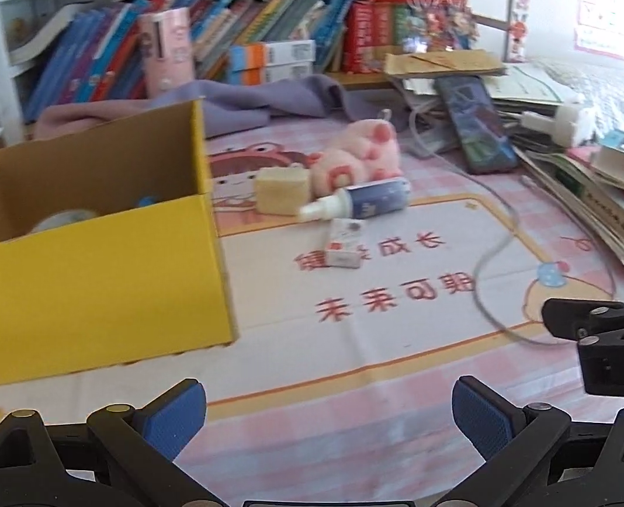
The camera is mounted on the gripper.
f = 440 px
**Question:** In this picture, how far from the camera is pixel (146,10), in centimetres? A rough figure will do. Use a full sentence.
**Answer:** Pixel (146,10) sits 64 centimetres from the camera.

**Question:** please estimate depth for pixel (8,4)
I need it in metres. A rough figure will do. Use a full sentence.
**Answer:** Pixel (8,4) has a depth from the camera of 0.56 metres.

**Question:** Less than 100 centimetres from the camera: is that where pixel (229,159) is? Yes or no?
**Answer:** yes

